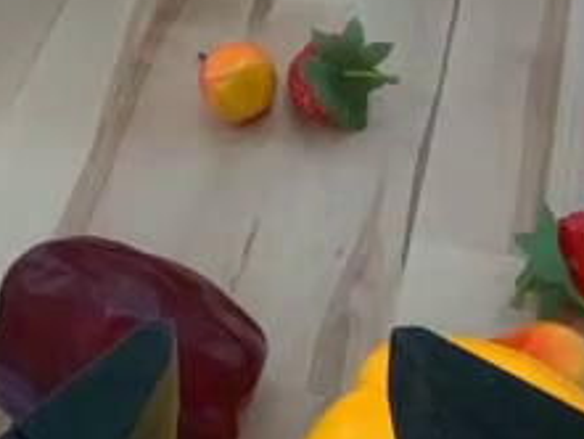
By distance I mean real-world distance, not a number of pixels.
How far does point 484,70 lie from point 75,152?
0.548ft

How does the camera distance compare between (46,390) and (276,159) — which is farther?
(276,159)

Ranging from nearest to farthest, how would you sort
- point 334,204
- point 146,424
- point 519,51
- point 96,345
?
point 146,424
point 96,345
point 334,204
point 519,51

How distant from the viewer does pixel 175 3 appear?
0.382 metres

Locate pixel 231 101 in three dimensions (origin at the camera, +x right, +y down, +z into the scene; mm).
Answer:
(-24, -45, 329)

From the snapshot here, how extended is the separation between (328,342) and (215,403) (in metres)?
0.060

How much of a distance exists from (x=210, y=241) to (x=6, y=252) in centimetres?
7.9

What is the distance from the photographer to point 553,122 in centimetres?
33.1

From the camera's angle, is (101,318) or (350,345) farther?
(350,345)

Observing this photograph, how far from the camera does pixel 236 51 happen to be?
330 millimetres

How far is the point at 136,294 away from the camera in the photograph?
24.1 cm

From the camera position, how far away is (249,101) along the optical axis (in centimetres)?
33.1

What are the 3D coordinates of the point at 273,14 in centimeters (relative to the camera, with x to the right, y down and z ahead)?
(-0.9, -8.9, 37.3)

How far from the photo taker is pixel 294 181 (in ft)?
1.071

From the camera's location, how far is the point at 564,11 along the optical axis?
359mm

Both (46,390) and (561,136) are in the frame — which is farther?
(561,136)

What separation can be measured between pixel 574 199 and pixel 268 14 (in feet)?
0.492

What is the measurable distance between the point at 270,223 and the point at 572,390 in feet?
0.432

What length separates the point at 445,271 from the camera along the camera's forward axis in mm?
301

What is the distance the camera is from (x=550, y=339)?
10.07 inches

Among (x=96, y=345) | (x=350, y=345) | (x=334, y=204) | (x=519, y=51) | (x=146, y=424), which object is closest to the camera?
(x=146, y=424)

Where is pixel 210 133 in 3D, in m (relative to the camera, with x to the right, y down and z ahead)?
(-0.034, -0.034, 0.341)

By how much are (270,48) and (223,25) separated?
0.027m
